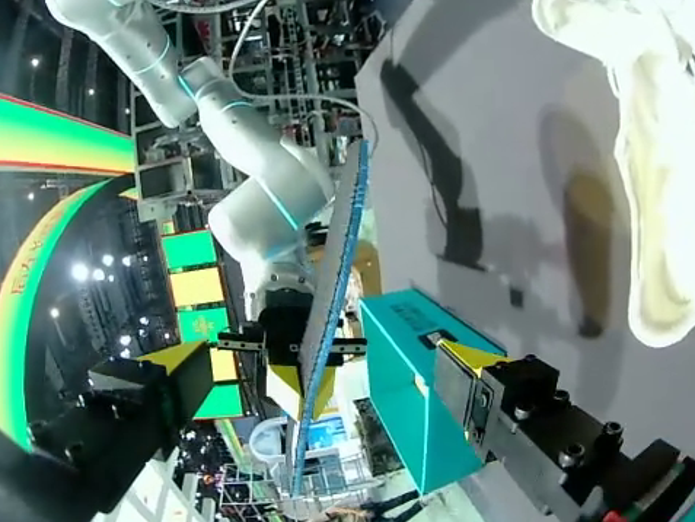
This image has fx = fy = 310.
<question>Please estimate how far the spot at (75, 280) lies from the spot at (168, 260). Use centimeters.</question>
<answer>237.2</answer>
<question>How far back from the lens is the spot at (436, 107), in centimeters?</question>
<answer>48.0</answer>
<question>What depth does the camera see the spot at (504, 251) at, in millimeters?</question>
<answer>396</answer>
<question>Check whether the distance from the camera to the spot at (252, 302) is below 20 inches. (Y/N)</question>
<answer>Y</answer>
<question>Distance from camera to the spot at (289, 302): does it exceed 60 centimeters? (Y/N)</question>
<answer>N</answer>
